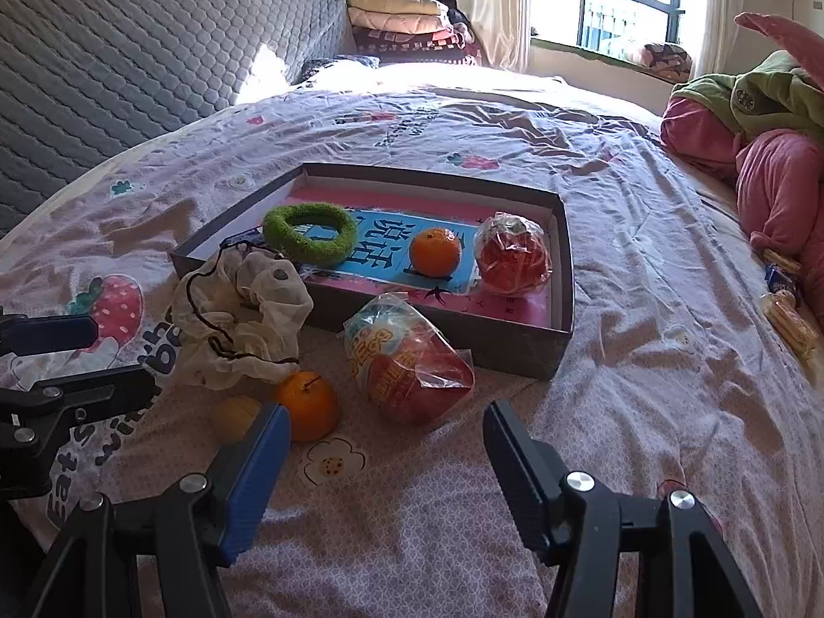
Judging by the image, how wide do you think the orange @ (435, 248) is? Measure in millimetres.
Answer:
around 38 mm
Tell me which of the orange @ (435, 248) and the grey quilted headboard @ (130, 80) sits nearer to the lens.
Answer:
the orange
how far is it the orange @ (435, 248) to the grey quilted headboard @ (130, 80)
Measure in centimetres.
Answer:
around 86.1 cm
